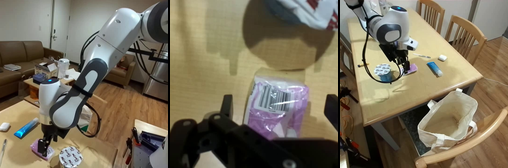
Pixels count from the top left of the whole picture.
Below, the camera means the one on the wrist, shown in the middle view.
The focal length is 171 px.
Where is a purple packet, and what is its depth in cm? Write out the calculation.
Location: (276, 111)
Edge pixels: (248, 100), (303, 115)
Size in pixels = √((303 - 248)² + (115 - 100)²) = 57 px
Physical size ≈ 6.1 cm
Depth = focal length · physical size / size in pixels = 171 · 6.1 / 57 = 18.3 cm
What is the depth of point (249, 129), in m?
0.10
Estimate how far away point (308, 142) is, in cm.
9.4
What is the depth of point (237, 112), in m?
0.21
